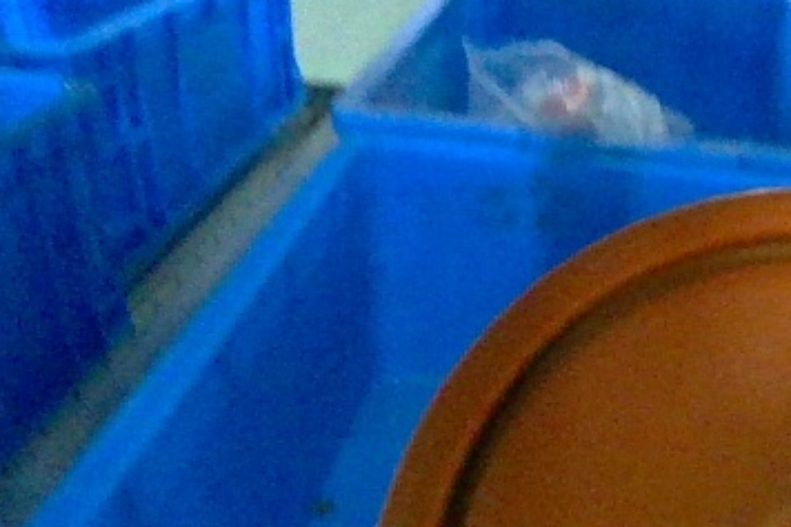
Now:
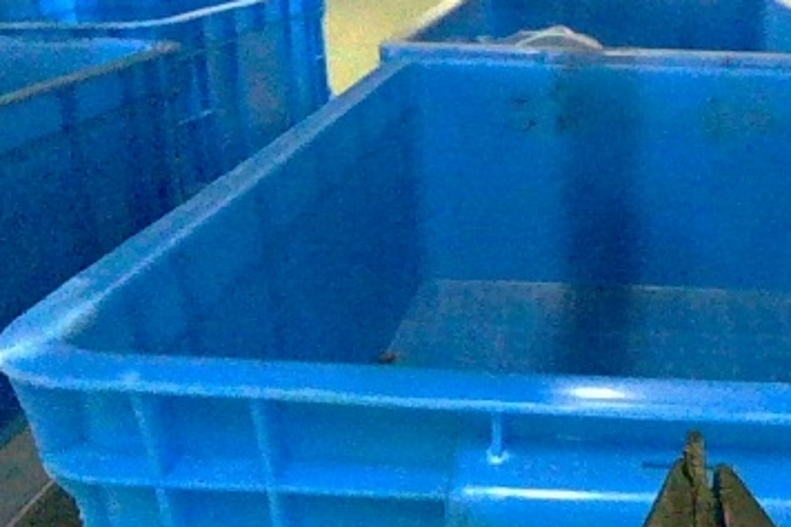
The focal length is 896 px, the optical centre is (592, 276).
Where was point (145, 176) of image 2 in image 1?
[50, 252]
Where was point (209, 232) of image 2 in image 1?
out of view
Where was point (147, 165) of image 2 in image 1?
[53, 238]
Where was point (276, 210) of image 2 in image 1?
[153, 490]
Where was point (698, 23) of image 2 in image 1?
[709, 28]
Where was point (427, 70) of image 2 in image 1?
[385, 155]
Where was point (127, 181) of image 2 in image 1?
[25, 266]
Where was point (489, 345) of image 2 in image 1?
hidden
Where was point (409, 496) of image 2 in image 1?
out of view
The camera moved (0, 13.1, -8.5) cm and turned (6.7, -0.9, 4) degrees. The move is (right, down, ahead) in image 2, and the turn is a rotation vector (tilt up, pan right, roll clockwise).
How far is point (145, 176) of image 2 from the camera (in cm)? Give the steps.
In image 1: (50, 252)
Lens distortion: small
Without the rotation = (50, 252) rotated by (-6.7, 0.9, -4) degrees = (69, 394)
Parallax in y = 394 - 176 = 218 px
Pixels from centre = 394 - 276 = 118 px
Depth = (focal length * move down - pixels from centre * move ahead) / parallax = (896 * 13.1 - 118 * (-8.5)) / 218 = (11737.6 - (-1003)) / 218 = 12740.6 / 218 = 58.4 cm
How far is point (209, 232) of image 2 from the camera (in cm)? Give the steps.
In image 1: out of view, so can't triangulate
Depth by eye ~ 28.9 cm
